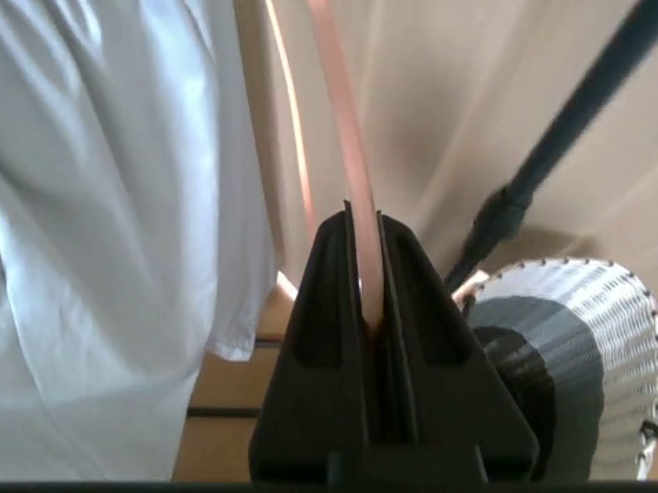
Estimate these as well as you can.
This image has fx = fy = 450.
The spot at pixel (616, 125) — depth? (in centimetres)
62.6 cm
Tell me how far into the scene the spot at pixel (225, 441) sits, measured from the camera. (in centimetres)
97.2 cm
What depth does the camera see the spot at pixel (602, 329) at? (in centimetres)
79.0 cm
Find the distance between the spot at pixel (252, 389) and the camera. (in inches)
40.0 in
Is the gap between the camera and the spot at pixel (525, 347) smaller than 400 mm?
No
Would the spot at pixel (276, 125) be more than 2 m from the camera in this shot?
No
